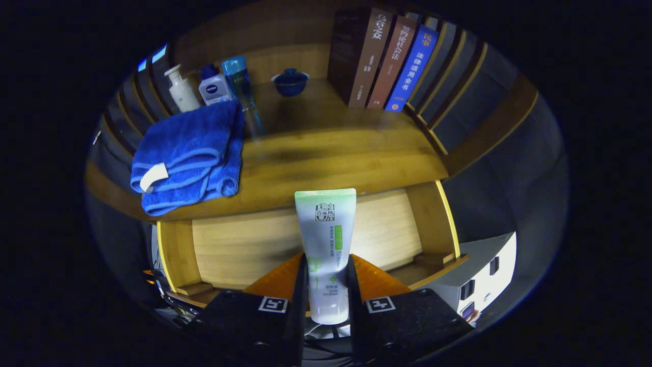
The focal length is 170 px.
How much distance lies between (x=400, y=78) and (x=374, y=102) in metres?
0.082

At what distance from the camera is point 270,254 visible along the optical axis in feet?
0.937

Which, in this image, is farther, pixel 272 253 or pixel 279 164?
pixel 272 253

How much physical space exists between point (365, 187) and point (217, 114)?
24.1cm

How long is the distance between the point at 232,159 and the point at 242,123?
86 mm

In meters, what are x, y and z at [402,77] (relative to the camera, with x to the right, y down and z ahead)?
(0.123, -0.221, 0.200)

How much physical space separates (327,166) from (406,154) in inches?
5.25

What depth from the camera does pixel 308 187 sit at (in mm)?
210

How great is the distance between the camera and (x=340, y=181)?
21.7cm

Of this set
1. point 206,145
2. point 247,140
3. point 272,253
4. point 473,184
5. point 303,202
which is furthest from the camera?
point 473,184

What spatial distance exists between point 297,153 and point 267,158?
4.4 cm

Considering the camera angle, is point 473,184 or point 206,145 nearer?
point 206,145

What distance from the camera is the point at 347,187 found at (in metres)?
0.214

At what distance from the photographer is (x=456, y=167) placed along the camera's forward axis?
0.218 m

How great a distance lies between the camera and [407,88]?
0.746 ft

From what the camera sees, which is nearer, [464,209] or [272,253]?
[272,253]

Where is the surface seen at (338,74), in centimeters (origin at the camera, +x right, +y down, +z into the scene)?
(1.8, -26.7, 25.8)

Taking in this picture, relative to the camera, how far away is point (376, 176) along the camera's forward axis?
225 millimetres

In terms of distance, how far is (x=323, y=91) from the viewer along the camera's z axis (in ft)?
0.990

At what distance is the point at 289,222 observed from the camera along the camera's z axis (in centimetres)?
31.0

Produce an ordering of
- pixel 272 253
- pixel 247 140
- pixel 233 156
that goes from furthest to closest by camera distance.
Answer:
pixel 272 253 > pixel 247 140 > pixel 233 156

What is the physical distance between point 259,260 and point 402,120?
42.4 centimetres

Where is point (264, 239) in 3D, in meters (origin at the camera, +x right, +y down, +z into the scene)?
(-0.127, 0.110, 0.293)
